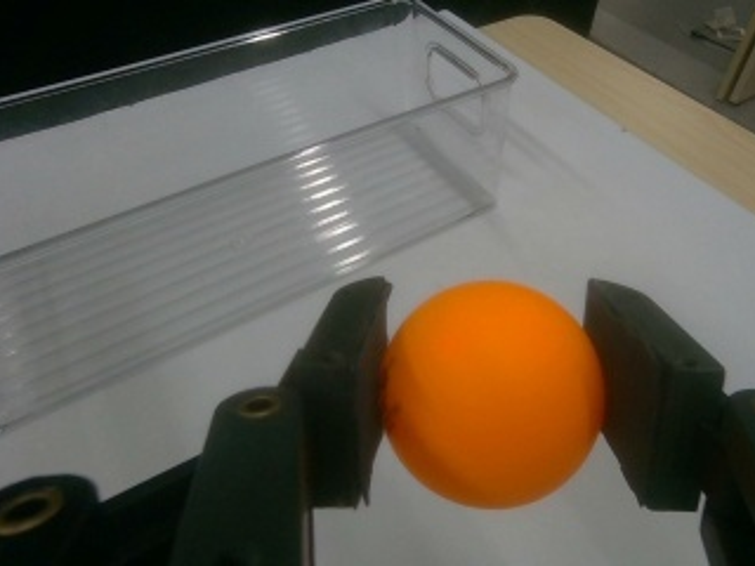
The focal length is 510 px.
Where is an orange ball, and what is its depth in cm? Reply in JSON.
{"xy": [491, 373], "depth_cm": 7.2}
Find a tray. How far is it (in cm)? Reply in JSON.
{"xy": [149, 163], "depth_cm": 29.0}
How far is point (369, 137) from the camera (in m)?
0.198
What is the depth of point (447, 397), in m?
0.071
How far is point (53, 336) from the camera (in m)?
0.218
